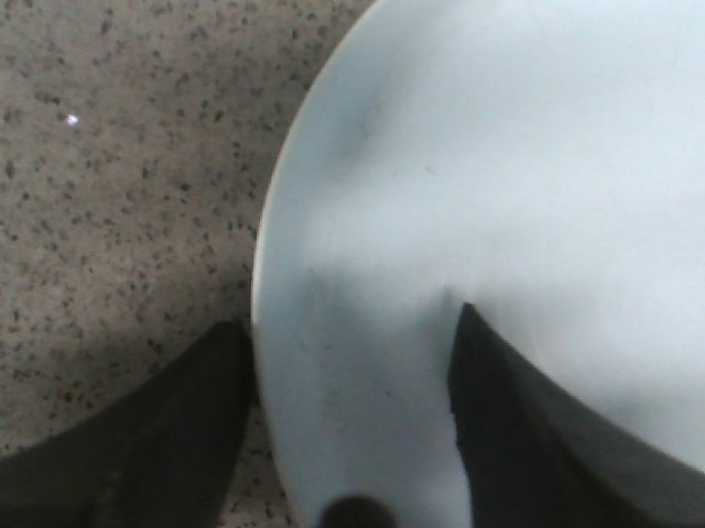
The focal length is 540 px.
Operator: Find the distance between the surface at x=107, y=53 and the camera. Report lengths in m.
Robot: Looks like 0.132 m.
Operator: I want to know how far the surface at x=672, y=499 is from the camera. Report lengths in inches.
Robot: Estimated at 2.4 in.
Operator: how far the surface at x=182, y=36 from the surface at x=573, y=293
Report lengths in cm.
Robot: roughly 11.2 cm
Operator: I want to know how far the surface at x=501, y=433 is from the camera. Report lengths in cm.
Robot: 9.4 cm or so.
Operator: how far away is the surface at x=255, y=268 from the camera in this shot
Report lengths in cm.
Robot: The camera is 12.3 cm from the surface at x=255, y=268.
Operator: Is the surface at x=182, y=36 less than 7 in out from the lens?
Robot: yes
